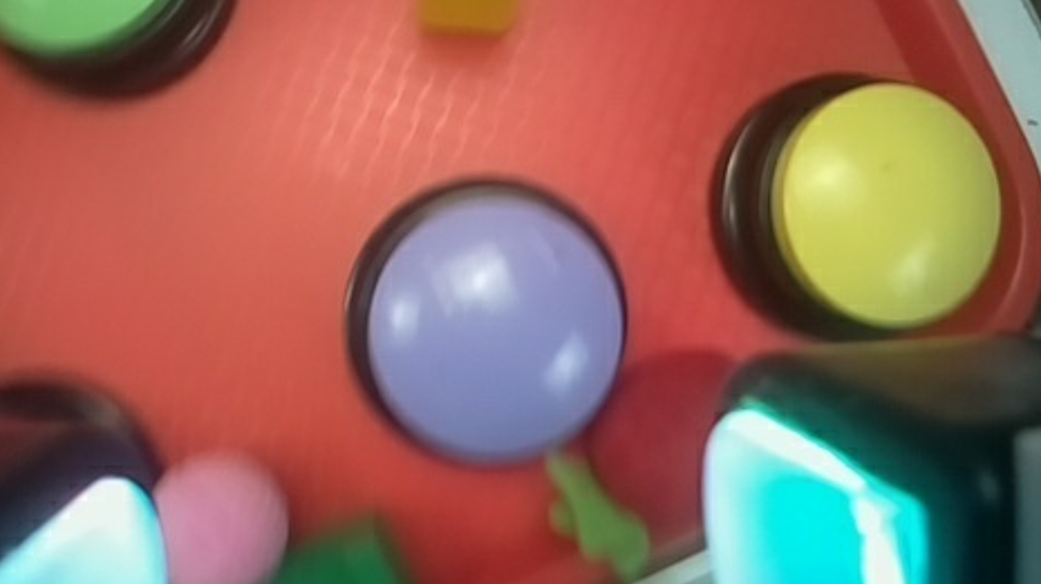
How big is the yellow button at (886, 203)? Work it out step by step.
Physical span ~ 7.1 cm
Opposite edges: (886, 83), (886, 327)
Span in the image = 327 - 83 = 244 px
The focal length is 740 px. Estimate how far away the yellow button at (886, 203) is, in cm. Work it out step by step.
Depth = focal length * physical span / span in the image = 740 * 7.1 / 244 = 21.5 cm
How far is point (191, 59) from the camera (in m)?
0.238
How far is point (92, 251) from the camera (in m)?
0.234
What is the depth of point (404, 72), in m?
0.243
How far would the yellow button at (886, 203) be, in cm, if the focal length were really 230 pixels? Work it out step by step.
Depth = focal length * physical span / span in the image = 230 * 7.1 / 244 = 6.7 cm
